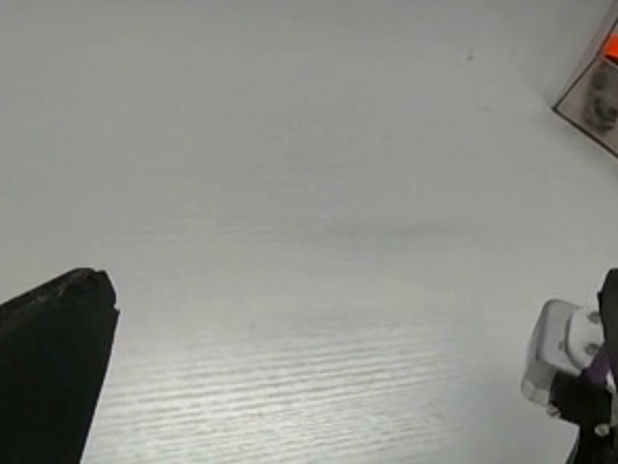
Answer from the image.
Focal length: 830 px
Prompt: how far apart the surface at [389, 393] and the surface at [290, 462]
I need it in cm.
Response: 7.1 cm

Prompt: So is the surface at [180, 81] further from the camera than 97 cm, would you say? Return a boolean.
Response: false

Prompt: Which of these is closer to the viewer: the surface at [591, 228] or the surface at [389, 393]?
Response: the surface at [389, 393]

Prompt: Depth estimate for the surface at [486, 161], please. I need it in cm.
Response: 58.3 cm

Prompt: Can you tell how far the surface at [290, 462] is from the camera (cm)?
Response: 42.8 cm

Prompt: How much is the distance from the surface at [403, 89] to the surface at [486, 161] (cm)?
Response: 7.9 cm

